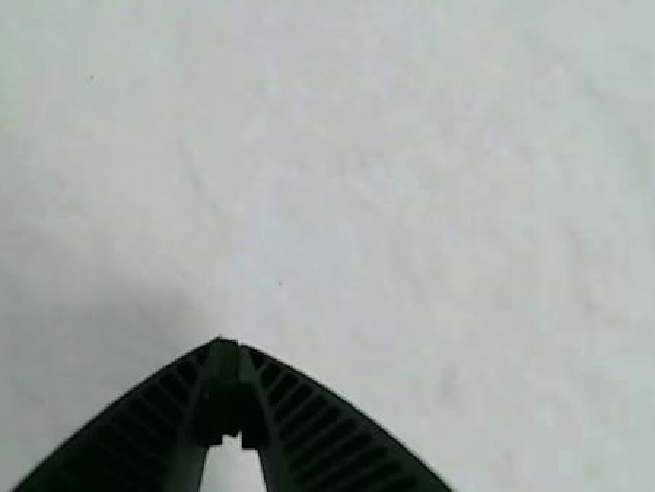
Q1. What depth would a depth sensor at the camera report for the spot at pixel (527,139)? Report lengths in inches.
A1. 6

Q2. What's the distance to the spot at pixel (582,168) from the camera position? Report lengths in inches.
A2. 6

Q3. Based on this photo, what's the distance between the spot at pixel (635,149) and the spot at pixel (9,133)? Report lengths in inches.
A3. 6

